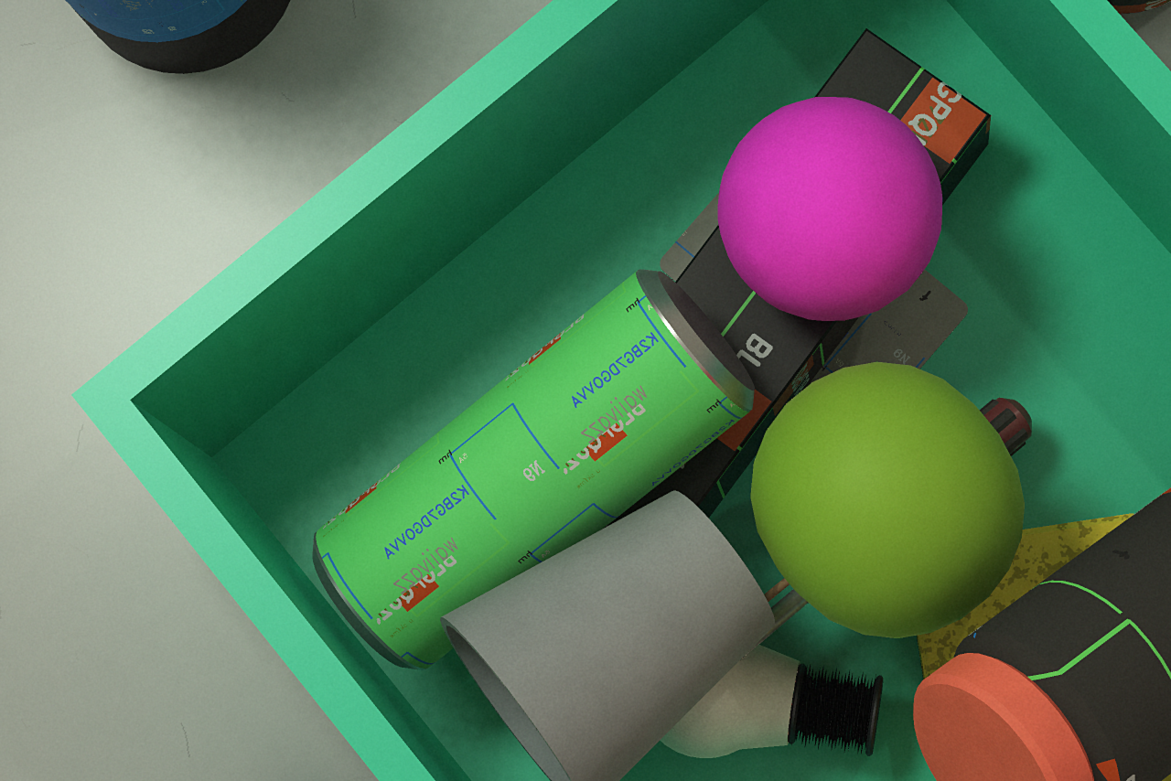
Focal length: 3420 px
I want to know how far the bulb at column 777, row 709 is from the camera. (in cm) Approximately 103.2 centimeters.
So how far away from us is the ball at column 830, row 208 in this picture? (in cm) Approximately 98.2 centimeters.
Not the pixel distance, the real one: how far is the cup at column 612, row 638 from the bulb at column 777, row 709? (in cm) Approximately 8.8 centimeters.
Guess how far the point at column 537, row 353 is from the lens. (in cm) Approximately 100.7 centimeters.
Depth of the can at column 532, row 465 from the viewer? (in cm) Approximately 98.9 centimeters.
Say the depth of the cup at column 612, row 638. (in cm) Approximately 96.5 centimeters.
